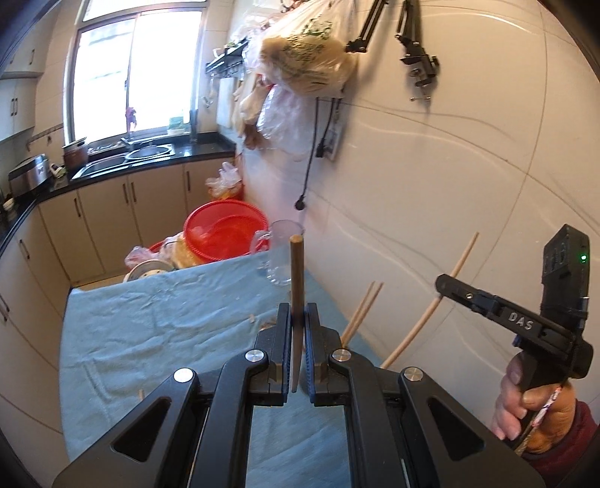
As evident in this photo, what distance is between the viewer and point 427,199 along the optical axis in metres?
0.403

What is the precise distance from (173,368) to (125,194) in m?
1.226

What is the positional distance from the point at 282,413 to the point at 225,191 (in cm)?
113.8

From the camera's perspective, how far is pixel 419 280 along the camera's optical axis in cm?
45.9

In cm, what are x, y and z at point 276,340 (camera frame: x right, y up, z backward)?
(-0.9, -3.7, -8.9)

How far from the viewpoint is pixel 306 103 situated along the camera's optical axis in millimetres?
588

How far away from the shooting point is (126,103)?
3.698ft

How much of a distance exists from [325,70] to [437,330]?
640 millimetres

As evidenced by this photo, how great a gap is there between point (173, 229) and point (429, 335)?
60.61 inches

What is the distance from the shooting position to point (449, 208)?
0.364 m

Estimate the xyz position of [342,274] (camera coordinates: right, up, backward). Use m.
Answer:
(0.136, -0.073, -0.700)

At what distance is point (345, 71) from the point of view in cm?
41.5

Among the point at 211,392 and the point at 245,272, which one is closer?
the point at 211,392

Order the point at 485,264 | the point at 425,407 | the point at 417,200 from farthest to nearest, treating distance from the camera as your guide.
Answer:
the point at 417,200 > the point at 485,264 > the point at 425,407

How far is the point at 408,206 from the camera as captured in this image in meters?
0.447

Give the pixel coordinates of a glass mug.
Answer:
(279,252)

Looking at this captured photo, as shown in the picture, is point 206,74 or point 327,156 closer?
point 327,156

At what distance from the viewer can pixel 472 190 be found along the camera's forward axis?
312mm
